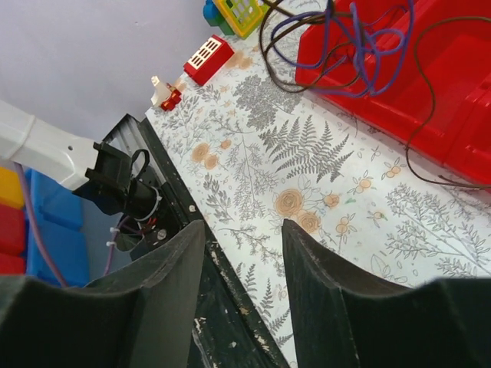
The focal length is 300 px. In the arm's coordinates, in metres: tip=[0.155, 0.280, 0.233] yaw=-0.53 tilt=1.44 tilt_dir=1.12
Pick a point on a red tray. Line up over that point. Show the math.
Red tray: pixel (454, 54)
Spot straight below the gripper: (355, 300)
Offset right in the picture ≈ 0.172 m
Offset up in the picture ≈ 0.269 m
Picture right, in the arm's axes = (cos(yaw), sin(yaw)) = (cos(-0.53), sin(-0.53)) = (0.863, -0.506)
Picture up, in the arm's axes = (-sin(yaw), cos(yaw)) = (0.506, 0.863)
Move = offset right × picture right + offset up × picture up = 0.172 × (0.863, -0.506) + 0.269 × (0.506, 0.863) = (0.285, 0.145) m
Goal = tip + move = (0.155, 0.280) + (0.285, 0.145) = (0.440, 0.425) m
Distance to move = √(0.285² + 0.145²) = 0.320 m
Lined up before the move (within 0.02 m)? 0.320 ≥ 0.02, so no
